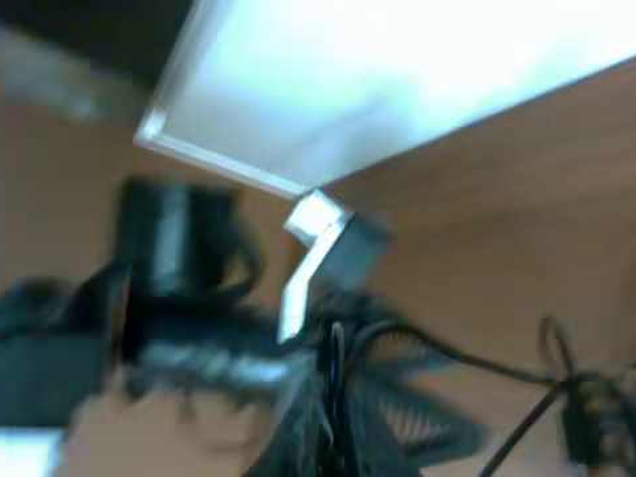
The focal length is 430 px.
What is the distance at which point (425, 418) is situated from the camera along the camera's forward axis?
0.21 m

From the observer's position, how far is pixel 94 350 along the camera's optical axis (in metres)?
0.22

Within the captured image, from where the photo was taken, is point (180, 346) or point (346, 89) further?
point (346, 89)

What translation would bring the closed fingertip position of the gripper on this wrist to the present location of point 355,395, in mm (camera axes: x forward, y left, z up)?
(-16, -2, 6)

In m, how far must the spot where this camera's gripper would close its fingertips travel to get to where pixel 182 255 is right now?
0.17

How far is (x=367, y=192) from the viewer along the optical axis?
2.586 feet

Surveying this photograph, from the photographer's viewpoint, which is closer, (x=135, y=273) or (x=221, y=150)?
(x=135, y=273)

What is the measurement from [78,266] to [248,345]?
28.90 inches

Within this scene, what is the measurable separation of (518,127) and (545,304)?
0.751ft

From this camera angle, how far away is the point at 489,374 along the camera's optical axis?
463 mm

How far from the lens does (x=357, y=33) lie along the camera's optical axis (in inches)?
19.51

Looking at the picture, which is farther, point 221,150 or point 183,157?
point 183,157

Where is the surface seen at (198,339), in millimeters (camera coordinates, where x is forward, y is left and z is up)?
(244, 66, -57)

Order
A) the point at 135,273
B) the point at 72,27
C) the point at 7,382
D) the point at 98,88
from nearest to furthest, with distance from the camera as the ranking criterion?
1. the point at 7,382
2. the point at 135,273
3. the point at 72,27
4. the point at 98,88

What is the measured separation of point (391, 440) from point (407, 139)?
27.07 inches

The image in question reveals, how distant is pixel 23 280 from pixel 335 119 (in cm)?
62.8

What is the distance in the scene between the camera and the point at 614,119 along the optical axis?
0.42 meters

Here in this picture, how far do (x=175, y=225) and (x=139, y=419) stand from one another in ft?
2.57

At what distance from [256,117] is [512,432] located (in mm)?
593

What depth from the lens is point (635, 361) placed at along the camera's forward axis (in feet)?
1.14

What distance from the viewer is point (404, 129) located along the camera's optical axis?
2.225 ft

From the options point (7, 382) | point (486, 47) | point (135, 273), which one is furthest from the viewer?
point (486, 47)

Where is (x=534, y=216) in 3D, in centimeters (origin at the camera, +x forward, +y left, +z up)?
(47.1, -24.5, 2.5)

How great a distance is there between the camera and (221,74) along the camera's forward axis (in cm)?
63.3

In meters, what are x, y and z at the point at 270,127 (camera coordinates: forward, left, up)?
(0.765, 0.082, 0.196)

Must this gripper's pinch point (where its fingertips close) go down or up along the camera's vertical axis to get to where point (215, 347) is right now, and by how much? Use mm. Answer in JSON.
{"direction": "down", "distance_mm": 26}

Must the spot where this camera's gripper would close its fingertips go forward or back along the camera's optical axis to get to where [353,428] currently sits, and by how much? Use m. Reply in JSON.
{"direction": "back", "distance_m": 0.027}
